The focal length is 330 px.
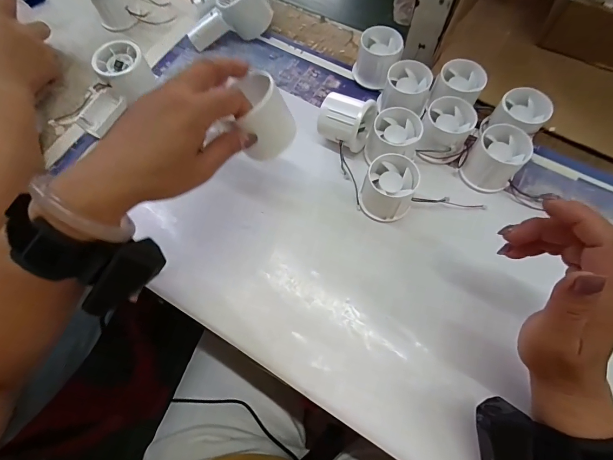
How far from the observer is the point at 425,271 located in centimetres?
34.9

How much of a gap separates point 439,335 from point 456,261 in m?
0.076

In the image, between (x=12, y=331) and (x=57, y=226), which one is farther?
(x=12, y=331)

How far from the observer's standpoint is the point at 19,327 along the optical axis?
0.835 ft

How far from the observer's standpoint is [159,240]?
33.0cm

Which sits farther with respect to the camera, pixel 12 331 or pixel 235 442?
pixel 235 442

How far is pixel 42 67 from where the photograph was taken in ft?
1.371

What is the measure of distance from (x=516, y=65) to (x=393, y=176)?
0.286 meters

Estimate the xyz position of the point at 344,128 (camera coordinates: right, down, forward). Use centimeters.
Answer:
(4.1, -10.9, 35.5)

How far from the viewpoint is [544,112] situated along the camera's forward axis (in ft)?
1.162

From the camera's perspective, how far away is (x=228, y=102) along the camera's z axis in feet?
0.811

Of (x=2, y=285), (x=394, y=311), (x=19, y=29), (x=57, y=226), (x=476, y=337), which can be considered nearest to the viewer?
(x=57, y=226)

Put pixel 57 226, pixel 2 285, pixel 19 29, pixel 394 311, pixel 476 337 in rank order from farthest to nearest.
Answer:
pixel 19 29
pixel 394 311
pixel 476 337
pixel 2 285
pixel 57 226

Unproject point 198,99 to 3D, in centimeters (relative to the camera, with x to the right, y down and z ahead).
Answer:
(-7.5, -9.1, 23.1)

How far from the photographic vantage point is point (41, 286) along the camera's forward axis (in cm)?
26.1

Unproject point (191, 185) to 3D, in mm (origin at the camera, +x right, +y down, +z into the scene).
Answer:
(-87, -34, 251)

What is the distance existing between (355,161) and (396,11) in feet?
0.598

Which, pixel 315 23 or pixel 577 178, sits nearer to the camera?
pixel 577 178

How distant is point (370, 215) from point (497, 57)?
312 millimetres

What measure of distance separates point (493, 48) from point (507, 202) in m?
0.252

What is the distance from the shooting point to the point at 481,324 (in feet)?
1.000

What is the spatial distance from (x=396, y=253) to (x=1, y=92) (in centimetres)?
47.8

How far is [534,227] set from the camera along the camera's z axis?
0.230 meters
